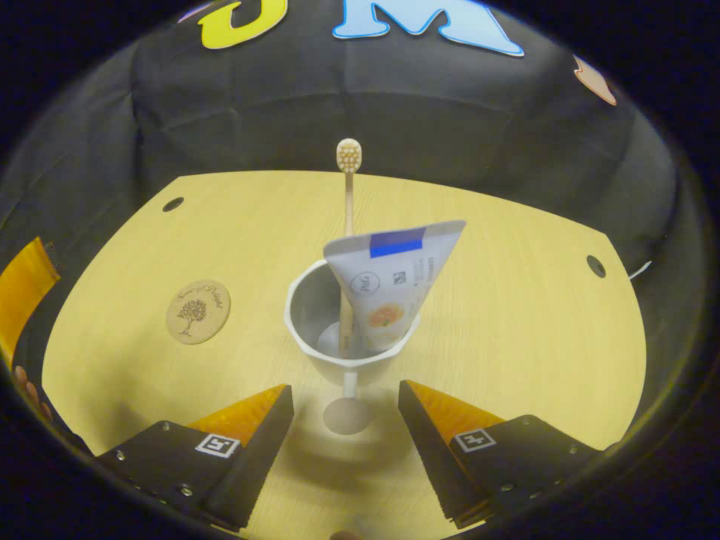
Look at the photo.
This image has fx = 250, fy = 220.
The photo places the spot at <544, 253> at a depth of 30.6 cm.
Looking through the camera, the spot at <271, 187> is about 41.8 cm away.
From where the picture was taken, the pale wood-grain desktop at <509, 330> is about 22.2 cm away.
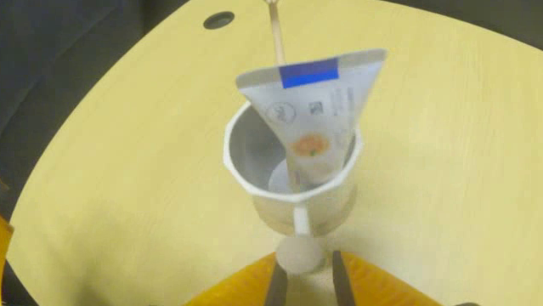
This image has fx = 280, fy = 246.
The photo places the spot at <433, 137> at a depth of 23.0 cm.
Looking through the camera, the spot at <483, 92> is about 23.8 cm away.
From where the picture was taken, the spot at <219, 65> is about 33.3 cm away.
